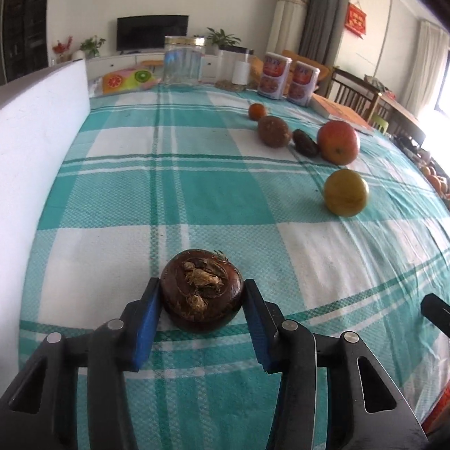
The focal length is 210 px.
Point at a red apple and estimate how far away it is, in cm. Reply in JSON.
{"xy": [337, 137], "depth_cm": 22.6}
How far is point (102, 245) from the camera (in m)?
0.14
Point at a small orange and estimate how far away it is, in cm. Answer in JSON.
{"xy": [256, 110], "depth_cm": 30.1}
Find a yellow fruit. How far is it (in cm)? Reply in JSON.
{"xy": [345, 189], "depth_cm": 16.4}
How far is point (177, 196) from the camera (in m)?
0.18
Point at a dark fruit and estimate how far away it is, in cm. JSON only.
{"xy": [200, 283], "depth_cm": 10.1}
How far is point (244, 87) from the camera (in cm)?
42.7
